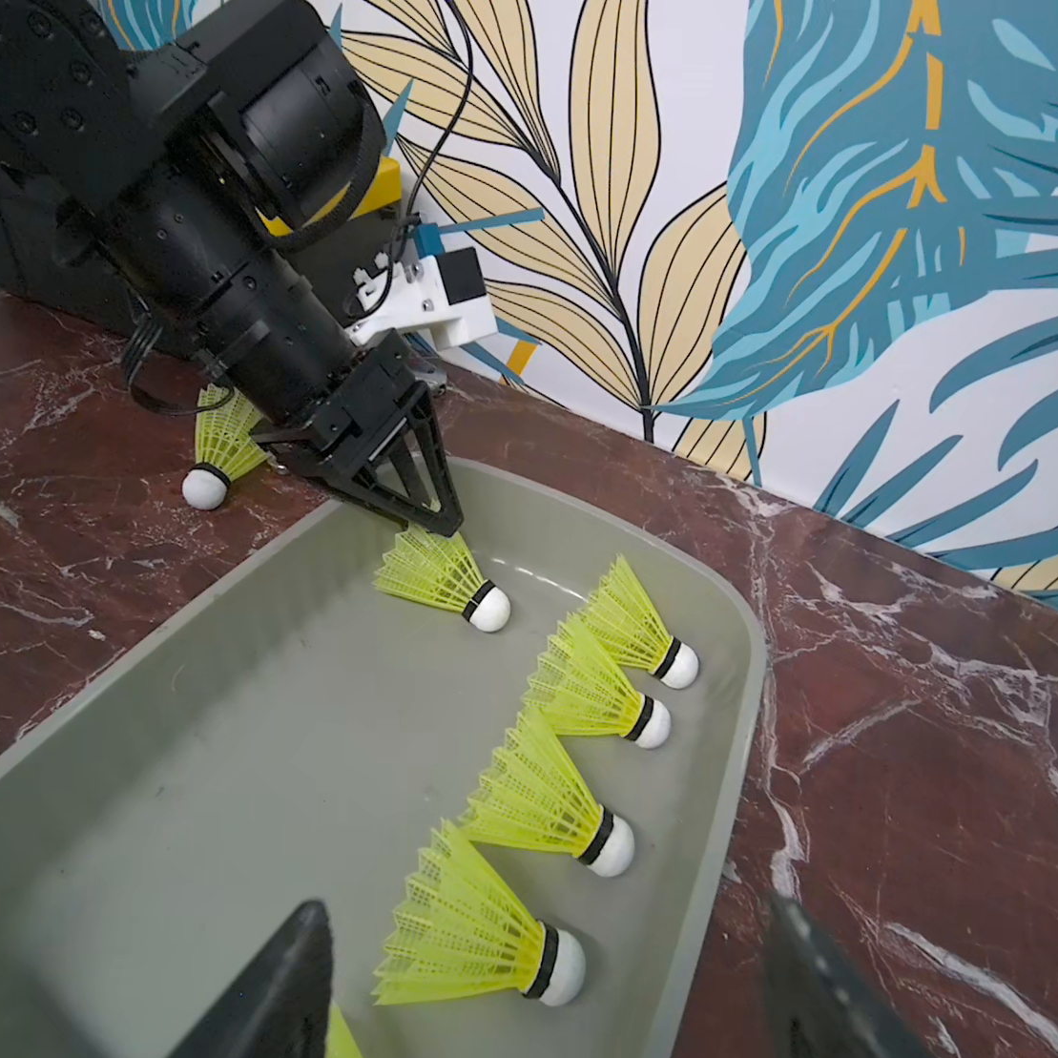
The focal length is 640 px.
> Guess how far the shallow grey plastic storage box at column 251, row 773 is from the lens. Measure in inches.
12.5 in.
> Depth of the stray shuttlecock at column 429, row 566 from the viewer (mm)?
383 mm.
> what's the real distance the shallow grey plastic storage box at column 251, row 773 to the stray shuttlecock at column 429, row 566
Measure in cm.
13.9 cm.
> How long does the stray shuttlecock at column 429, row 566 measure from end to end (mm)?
76 mm.
